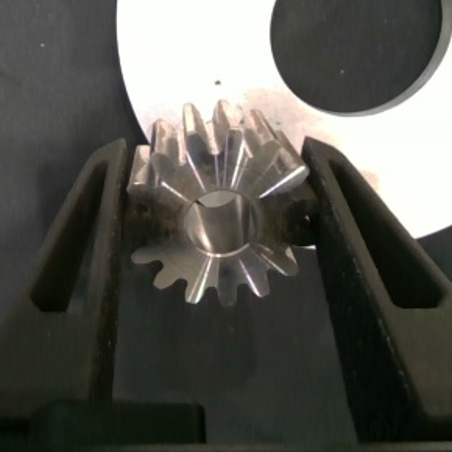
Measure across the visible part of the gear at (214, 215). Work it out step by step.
True size ≈ 4.4 cm
Endpoints: (206, 290), (227, 101)
Apparent size = sqrt((227 - 206)^2 + (290 - 101)^2) = 190 px
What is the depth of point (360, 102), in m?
0.15
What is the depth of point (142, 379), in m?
0.19
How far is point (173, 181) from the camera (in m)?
0.10
